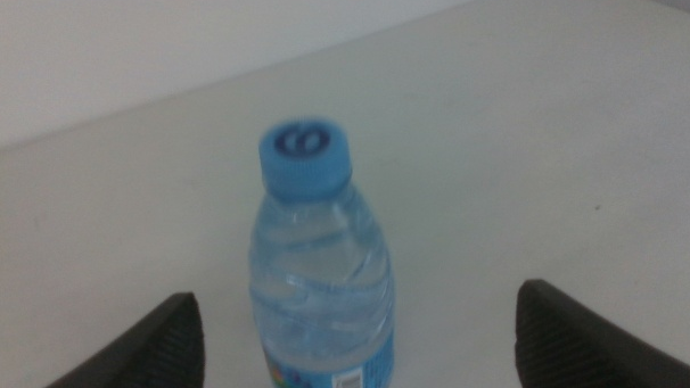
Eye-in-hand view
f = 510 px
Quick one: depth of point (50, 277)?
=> 0.365 metres.
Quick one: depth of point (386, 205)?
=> 0.404 metres.
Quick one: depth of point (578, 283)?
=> 0.332 metres.
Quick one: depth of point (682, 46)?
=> 0.593 metres.
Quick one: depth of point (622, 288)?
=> 0.326 metres.
